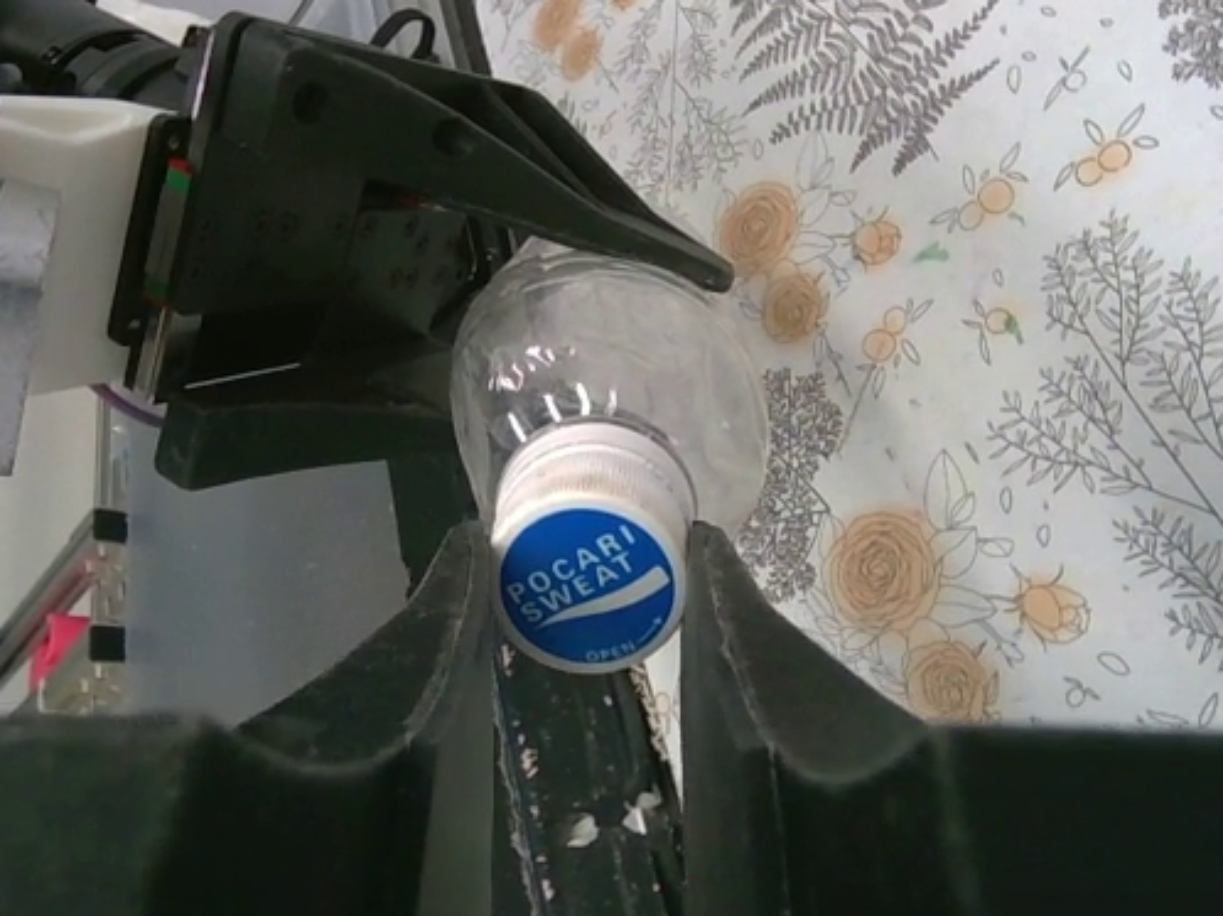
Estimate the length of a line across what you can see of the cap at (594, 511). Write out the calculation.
Physical size ≈ 3.8 cm
Endpoints: (576, 671), (604, 423)
Size in the image = √((604 - 576)² + (671 - 423)²) = 250 px
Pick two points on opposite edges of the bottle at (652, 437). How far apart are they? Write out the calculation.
Physical size ≈ 6.1 cm
Endpoints: (469, 479), (764, 412)
Size in the image = √((764 - 469)² + (479 - 412)²) = 303 px
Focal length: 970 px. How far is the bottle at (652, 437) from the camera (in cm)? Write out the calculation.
Distance from the camera = focal length × physical size / size in the image = 970 × 6.1 / 303 = 19.5 cm
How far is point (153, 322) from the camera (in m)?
0.204
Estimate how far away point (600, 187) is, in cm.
25.0
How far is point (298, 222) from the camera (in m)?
0.214
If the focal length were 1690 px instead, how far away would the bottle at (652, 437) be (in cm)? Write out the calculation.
Distance from the camera = focal length × physical size / size in the image = 1690 × 6.1 / 303 = 34.0 cm
